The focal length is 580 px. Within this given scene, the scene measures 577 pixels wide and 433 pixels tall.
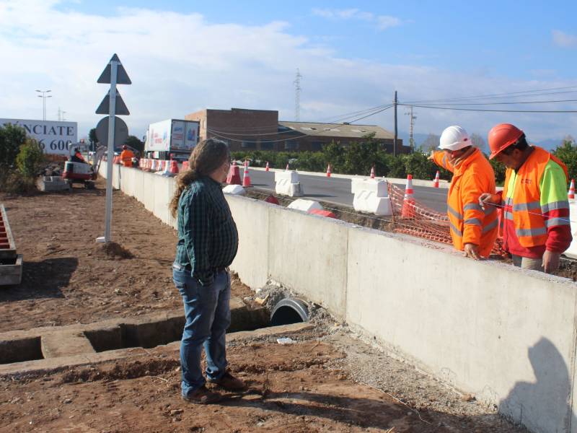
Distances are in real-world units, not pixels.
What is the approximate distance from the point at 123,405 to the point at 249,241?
4128mm

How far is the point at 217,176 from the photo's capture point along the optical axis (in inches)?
149

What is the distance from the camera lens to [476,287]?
3.84m

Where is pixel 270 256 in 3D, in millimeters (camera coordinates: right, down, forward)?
(-226, 492, 7141)

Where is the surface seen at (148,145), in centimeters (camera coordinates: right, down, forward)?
(-1207, -611, 4997)

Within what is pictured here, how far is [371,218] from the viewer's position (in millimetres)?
11352

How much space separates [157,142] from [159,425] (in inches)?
1733

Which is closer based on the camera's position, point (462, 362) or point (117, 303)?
point (462, 362)

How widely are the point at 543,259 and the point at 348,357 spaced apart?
1.76m

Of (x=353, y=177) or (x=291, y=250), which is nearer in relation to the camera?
(x=291, y=250)

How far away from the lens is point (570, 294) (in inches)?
123

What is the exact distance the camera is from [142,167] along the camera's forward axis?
3841cm

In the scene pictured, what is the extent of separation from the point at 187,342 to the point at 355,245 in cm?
211

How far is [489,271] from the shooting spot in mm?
3723

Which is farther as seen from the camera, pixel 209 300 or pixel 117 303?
pixel 117 303

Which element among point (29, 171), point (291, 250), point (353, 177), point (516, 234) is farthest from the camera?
point (353, 177)

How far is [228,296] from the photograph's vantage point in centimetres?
401

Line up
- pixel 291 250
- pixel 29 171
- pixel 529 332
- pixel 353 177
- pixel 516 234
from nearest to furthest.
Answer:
1. pixel 529 332
2. pixel 516 234
3. pixel 291 250
4. pixel 29 171
5. pixel 353 177

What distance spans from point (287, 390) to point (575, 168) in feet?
65.0

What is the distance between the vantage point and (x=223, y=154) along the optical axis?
3.80 meters

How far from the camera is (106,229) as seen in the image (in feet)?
34.5

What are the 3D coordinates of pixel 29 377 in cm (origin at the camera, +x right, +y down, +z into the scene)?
(-194, 120, 434)

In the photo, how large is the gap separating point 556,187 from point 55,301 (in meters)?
5.85
